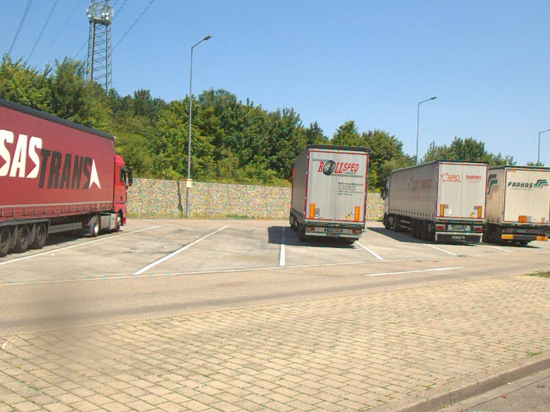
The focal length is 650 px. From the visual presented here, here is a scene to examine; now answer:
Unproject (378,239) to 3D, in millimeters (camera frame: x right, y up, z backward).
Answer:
(5272, -1637, -32891)

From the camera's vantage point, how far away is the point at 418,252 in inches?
1022

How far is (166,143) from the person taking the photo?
5143cm

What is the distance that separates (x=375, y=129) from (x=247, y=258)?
55.4 m

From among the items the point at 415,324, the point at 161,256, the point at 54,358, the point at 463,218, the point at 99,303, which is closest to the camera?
the point at 54,358

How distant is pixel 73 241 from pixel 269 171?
34835mm

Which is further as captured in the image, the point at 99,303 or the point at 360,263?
the point at 360,263

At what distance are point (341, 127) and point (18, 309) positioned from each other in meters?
62.7

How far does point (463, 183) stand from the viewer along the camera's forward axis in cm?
3184

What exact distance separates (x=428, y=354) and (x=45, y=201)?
16.4 meters

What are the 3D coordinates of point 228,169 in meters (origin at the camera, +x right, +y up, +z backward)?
(-3.92, 2.94, -54.97)

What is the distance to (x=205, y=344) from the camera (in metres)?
6.80

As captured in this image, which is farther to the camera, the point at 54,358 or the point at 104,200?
the point at 104,200

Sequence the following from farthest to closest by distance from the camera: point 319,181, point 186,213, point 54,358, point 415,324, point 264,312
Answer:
point 186,213, point 319,181, point 264,312, point 415,324, point 54,358

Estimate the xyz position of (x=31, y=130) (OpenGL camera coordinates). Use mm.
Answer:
(-7085, 2087, -19128)

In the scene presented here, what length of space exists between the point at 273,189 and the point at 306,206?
29241 mm

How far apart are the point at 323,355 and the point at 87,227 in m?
20.7

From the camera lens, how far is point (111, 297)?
11.4 m

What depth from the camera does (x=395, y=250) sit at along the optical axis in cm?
2674

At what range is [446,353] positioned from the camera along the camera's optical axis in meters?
6.77

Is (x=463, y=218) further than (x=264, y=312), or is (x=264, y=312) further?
(x=463, y=218)

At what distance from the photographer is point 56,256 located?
18.7 m

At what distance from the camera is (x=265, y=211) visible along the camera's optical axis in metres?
54.4
